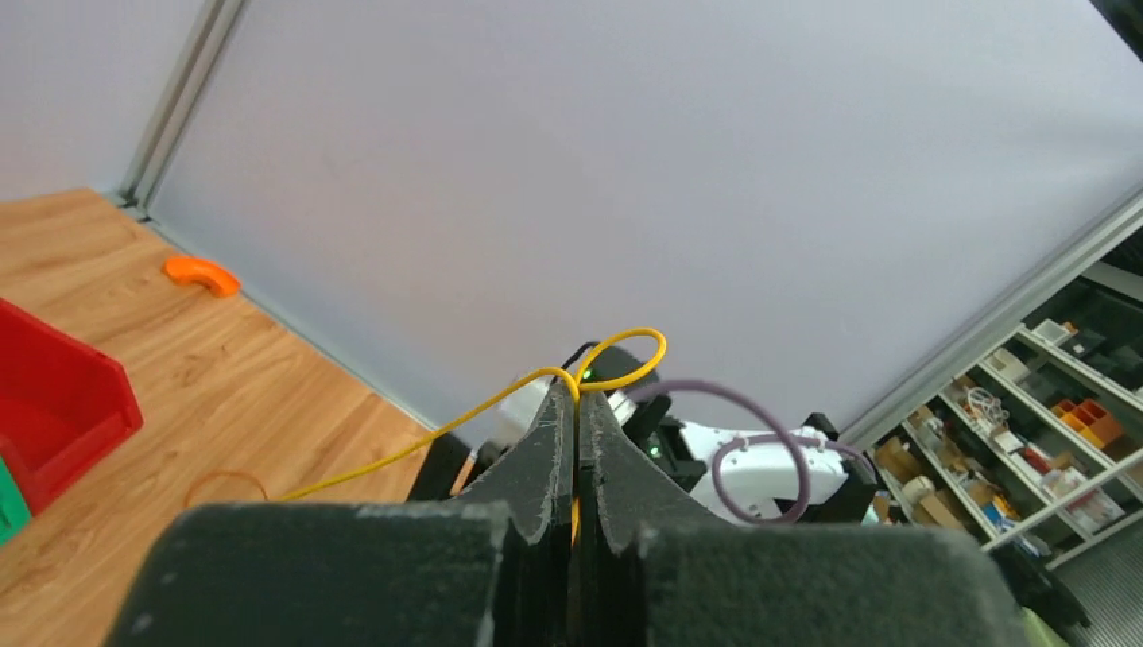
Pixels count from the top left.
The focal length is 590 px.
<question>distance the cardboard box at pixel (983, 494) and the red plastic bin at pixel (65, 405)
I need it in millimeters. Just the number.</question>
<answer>4979</answer>
